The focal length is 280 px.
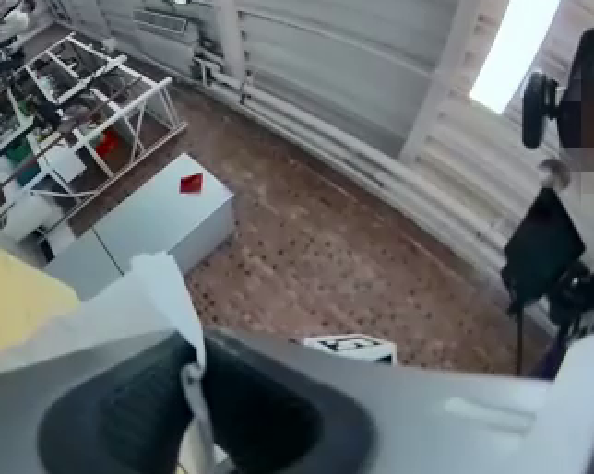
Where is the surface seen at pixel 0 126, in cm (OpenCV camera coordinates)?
(-340.7, -124.7, 186.7)

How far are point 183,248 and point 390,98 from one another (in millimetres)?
1891

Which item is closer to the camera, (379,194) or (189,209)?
(189,209)

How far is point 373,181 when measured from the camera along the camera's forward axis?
92.18 inches

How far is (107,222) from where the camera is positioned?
1.50m

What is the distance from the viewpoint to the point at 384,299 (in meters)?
2.12

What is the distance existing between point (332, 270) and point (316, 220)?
0.42 m

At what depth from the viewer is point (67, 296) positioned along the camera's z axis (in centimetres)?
49.8

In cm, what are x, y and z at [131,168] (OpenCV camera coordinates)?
(-161.6, -66.7, 238.1)

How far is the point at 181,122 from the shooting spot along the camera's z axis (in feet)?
8.53

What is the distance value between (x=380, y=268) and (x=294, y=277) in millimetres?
650

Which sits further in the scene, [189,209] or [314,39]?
[314,39]

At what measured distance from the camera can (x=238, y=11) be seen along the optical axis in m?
2.10

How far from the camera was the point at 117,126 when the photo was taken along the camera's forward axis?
7.085 feet

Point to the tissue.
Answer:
(131, 318)

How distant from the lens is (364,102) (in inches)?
89.58

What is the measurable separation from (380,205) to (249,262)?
1.18 m

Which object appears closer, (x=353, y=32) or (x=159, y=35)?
(x=353, y=32)
